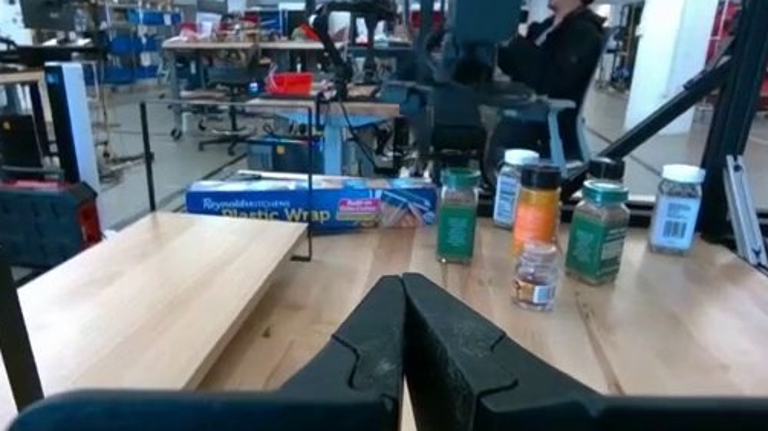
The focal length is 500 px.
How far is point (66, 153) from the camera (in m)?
2.713
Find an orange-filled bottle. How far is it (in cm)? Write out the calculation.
Position in the image: (539, 199)
Edges: (516, 208), (559, 212)
Size in the image = sqrt((559 - 516)**2 + (212 - 208)**2) = 43 px
Actual size ~ 4.8 cm
Distance = focal length * actual size / size in the image = 500 * 4.8 / 43 = 55.8 cm
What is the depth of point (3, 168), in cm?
284.9
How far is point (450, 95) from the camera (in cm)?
49.8
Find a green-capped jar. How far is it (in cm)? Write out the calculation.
Position in the image: (600, 220)
Edges: (587, 284), (608, 180)
Size in the image = sqrt((608 - 587)**2 + (284 - 180)**2) = 106 px
Actual size ~ 11.4 cm
Distance = focal length * actual size / size in the image = 500 * 11.4 / 106 = 53.8 cm
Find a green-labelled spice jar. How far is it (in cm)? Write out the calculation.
Position in the image: (461, 178)
Edges: (455, 262), (459, 169)
Size in the image = sqrt((459 - 455)**2 + (262 - 169)**2) = 93 px
Actual size ~ 11.1 cm
Distance = focal length * actual size / size in the image = 500 * 11.1 / 93 = 59.7 cm
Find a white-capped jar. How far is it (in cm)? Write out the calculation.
Position in the image: (678, 193)
Edges: (667, 253), (685, 166)
Size in the image = sqrt((685 - 667)**2 + (253 - 166)**2) = 89 px
Actual size ~ 11.0 cm
Distance = focal length * actual size / size in the image = 500 * 11.0 / 89 = 61.8 cm
